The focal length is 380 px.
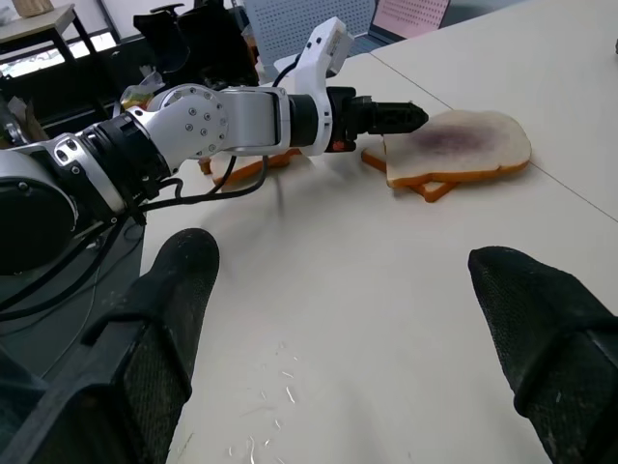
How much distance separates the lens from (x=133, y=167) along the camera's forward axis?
0.936ft

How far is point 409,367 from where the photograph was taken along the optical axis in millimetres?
244

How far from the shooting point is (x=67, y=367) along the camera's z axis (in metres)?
0.057

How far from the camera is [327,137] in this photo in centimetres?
36.8

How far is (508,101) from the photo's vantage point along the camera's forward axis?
0.462 metres

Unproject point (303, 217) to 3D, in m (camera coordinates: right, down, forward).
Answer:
(-0.001, -0.014, 0.378)

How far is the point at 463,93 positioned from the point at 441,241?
27.6cm

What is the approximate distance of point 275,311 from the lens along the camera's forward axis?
301 millimetres

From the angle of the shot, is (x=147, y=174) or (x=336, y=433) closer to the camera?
(x=336, y=433)

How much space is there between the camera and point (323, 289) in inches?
12.05

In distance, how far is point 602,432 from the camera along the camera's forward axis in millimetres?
60

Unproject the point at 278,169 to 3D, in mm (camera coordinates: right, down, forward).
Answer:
(-31, -73, 453)

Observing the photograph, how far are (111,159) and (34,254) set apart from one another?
8.3 centimetres

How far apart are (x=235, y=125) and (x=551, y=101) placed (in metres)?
0.372

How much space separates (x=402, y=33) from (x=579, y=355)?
113.2 centimetres

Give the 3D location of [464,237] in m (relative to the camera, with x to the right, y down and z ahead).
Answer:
(0.134, 0.005, 0.317)

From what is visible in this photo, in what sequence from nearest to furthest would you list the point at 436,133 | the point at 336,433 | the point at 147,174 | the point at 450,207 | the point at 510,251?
the point at 510,251, the point at 336,433, the point at 147,174, the point at 450,207, the point at 436,133

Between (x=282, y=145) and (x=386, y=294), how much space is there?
0.167m

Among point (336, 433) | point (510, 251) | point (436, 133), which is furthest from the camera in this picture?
point (436, 133)

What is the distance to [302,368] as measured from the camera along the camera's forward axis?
260 millimetres

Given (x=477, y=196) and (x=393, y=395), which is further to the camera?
(x=477, y=196)

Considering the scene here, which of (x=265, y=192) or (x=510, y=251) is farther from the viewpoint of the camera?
(x=265, y=192)

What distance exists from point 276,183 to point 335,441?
28.0 cm
